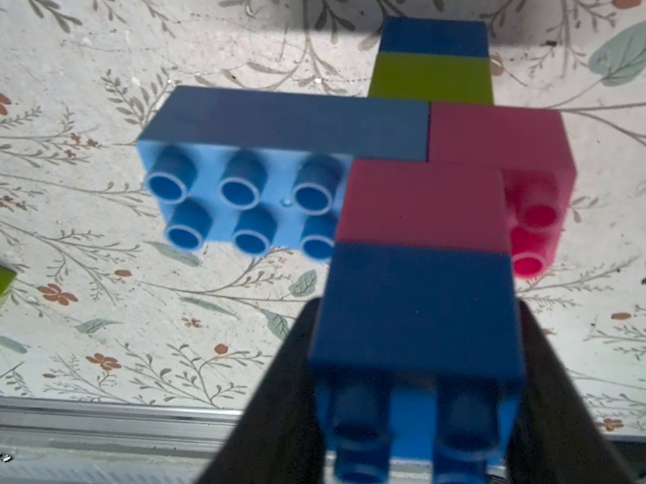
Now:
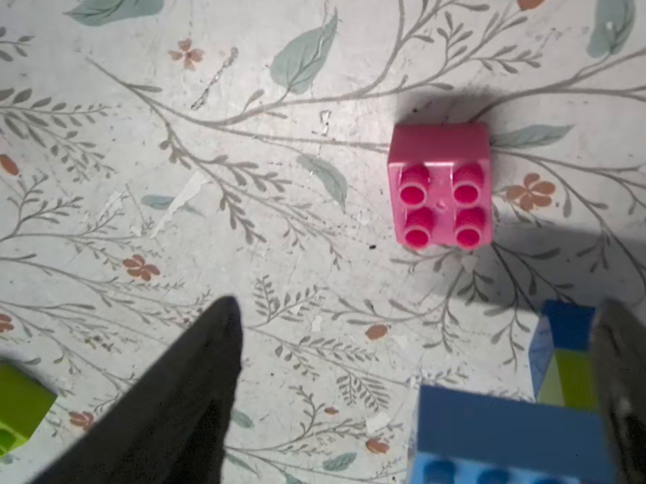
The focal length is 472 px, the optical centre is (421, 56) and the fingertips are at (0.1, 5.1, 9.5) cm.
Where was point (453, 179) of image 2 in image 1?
out of view
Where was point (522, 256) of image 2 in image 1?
out of view
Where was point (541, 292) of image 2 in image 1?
out of view
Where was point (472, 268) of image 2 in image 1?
out of view
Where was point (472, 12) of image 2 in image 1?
out of view
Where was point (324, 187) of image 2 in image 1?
out of view
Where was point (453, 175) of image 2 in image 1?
out of view
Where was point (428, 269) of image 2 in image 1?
[267, 2]
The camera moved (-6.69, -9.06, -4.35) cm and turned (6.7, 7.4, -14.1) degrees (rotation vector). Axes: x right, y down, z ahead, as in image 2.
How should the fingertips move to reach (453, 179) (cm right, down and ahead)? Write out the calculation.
Same point in image 1: out of view, so can't triangulate
Estimated depth ≈ 14.0 cm
Right of the camera ≈ 1.0 cm
Down from the camera ≈ 3.4 cm
Offset = (right, down, depth) - fingertips = (1.0, 3.4, 14.0) - (0.1, 5.1, 9.5) = (0.9, -1.7, 4.5) cm
Between the fingers? no
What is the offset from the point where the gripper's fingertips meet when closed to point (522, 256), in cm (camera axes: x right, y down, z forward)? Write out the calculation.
Same point in image 1: out of view, so can't triangulate
Estimated depth ≈ 18.0 cm
Right of the camera ≈ 3.9 cm
Down from the camera ≈ 7.1 cm
Offset = (right, down, depth) - fingertips = (3.9, 7.1, 18.0) - (0.1, 5.1, 9.5) = (3.8, 2.0, 8.5) cm
Between the fingers? no
